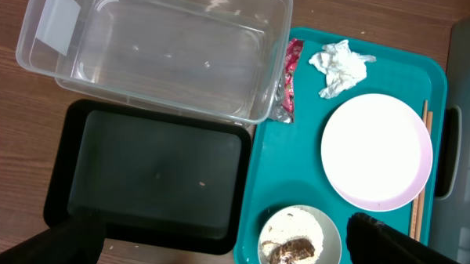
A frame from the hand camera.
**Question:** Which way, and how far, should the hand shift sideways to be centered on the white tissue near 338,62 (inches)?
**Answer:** I'd say 7.0 in right.

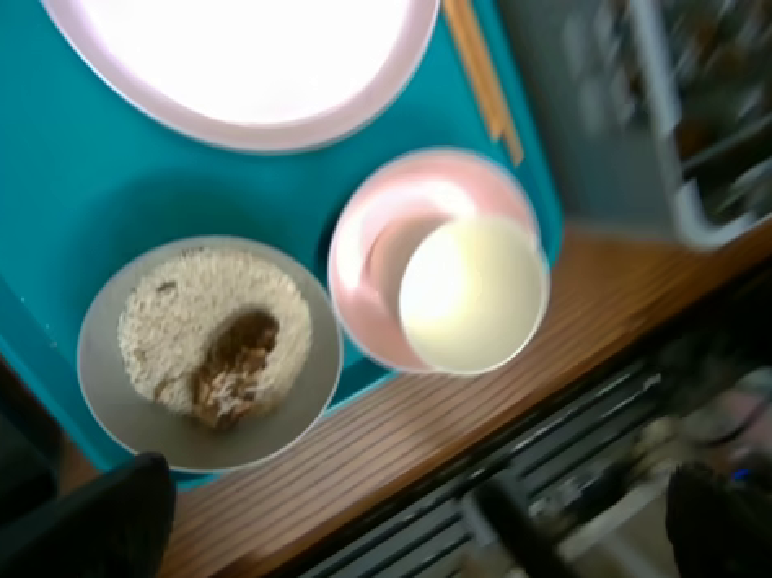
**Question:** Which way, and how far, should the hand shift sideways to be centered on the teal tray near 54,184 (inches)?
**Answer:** I'd say 7.0 in left.

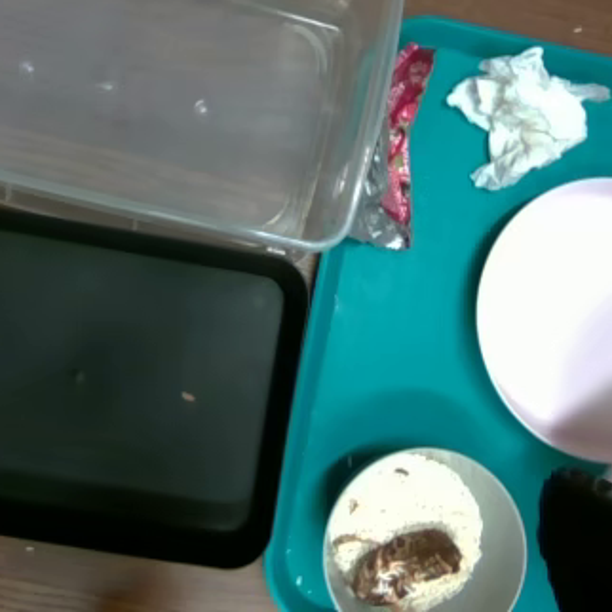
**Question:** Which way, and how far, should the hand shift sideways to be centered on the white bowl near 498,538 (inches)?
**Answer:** I'd say 6.1 in right.

